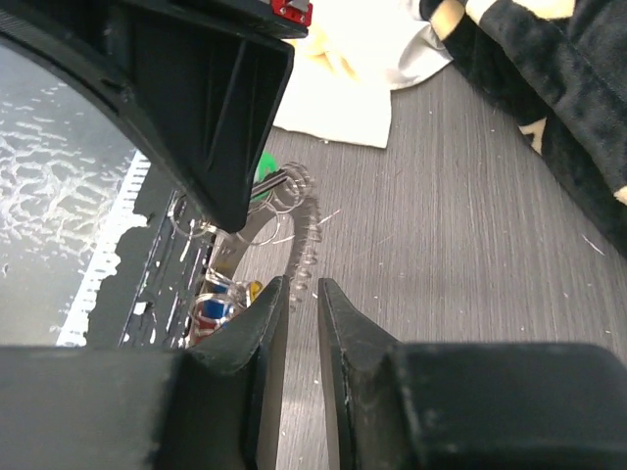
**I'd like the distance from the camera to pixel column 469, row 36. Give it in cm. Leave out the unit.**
43.2

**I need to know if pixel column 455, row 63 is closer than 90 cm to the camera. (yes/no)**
yes

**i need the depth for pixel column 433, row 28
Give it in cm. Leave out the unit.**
46.9

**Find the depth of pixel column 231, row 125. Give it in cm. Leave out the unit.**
14.9

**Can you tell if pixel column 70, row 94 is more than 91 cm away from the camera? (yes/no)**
no

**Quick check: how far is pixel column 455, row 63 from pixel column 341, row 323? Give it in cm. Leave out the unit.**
49.6

